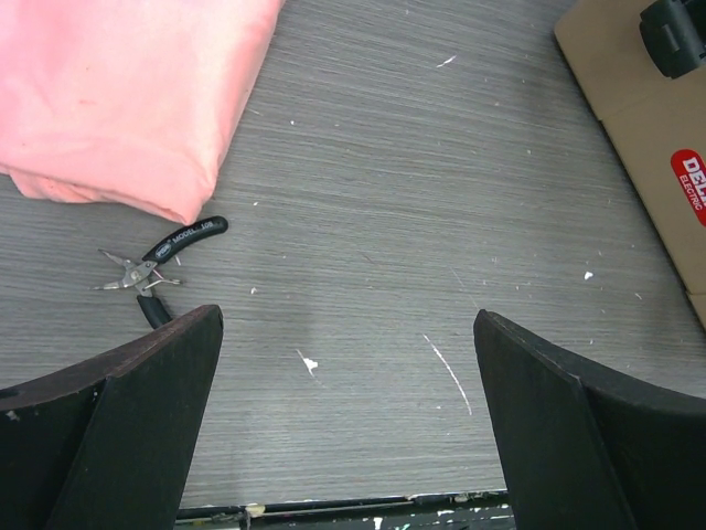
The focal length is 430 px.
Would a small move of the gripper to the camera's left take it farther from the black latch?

yes

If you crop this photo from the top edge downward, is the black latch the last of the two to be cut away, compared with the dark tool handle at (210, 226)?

no

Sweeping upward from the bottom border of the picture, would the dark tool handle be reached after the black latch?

no

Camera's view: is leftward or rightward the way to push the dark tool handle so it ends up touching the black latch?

rightward

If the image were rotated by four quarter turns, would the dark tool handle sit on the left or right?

left

